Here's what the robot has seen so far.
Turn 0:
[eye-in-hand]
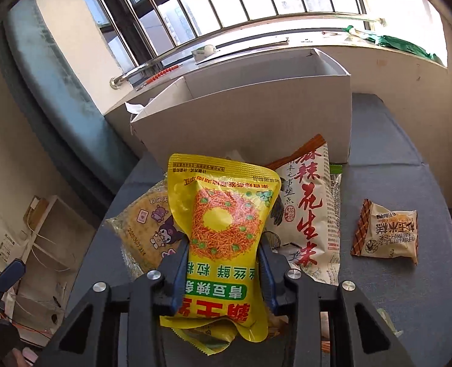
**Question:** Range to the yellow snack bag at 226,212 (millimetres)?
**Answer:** 106 mm

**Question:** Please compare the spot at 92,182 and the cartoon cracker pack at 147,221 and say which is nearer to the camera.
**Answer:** the cartoon cracker pack at 147,221

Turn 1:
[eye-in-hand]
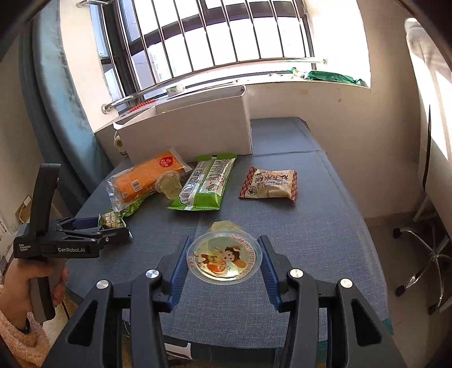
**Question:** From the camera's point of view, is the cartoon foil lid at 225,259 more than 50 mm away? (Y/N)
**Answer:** Y

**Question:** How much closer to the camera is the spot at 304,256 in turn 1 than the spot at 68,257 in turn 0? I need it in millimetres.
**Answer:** 477 mm

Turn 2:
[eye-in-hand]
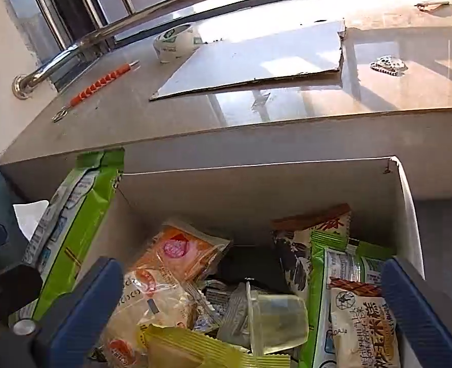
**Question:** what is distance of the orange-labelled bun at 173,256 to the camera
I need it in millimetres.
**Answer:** 283 mm

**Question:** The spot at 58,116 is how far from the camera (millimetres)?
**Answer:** 589 mm

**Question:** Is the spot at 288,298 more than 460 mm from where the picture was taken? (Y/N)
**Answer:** N

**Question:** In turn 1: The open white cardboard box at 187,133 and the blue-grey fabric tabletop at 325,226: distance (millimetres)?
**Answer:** 282 mm

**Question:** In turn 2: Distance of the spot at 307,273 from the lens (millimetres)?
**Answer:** 232 mm

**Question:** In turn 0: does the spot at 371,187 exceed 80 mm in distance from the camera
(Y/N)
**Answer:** Y

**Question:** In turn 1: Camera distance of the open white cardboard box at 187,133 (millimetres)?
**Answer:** 314 mm

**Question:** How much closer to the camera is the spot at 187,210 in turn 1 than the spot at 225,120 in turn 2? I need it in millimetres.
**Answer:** 82 mm

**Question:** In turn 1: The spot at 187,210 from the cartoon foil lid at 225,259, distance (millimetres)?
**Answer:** 157 mm

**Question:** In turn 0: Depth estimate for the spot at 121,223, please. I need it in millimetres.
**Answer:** 152 mm

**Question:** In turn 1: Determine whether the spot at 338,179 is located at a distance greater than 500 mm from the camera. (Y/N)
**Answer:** N

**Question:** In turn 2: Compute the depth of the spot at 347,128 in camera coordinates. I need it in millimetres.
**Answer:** 272 mm

